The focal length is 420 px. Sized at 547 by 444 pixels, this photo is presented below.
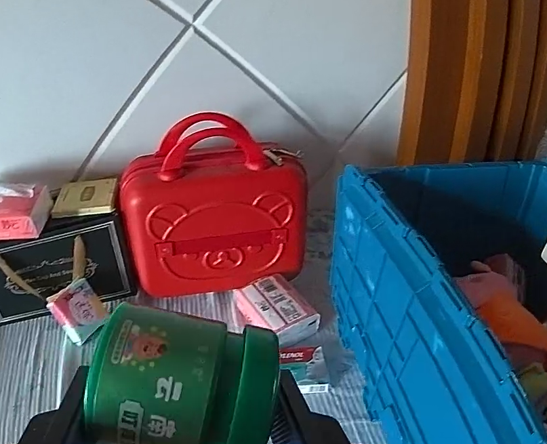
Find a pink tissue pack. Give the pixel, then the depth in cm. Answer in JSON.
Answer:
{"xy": [8, 213], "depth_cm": 53.5}

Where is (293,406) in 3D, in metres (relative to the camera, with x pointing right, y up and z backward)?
(0.006, -0.045, -0.096)

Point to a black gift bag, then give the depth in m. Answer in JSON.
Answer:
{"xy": [45, 268], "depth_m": 0.616}

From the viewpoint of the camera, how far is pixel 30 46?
54.9cm

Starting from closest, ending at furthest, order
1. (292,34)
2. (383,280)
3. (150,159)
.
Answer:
(383,280), (150,159), (292,34)

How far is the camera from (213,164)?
0.64 m

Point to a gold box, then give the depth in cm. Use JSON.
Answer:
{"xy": [83, 198], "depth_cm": 64.1}

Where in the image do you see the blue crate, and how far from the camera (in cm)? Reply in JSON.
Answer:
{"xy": [417, 356], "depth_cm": 35.2}

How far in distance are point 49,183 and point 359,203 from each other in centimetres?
55.2

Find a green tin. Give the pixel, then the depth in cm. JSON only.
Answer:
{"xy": [181, 388], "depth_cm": 8.3}

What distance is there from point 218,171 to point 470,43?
611 mm

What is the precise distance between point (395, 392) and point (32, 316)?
627mm

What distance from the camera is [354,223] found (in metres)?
0.47

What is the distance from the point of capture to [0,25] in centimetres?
50.6

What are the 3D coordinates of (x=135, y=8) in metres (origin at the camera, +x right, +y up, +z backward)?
(-0.204, 0.359, -0.596)

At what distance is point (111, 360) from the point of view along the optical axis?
0.08m

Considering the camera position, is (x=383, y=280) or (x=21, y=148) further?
(x=21, y=148)

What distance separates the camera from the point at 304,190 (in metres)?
0.66

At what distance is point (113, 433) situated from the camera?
0.08 metres

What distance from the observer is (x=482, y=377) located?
273 mm

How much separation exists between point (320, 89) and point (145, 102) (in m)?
0.35

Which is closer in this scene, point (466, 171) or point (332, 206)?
point (466, 171)

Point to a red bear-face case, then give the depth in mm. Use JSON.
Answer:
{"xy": [215, 233], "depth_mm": 644}
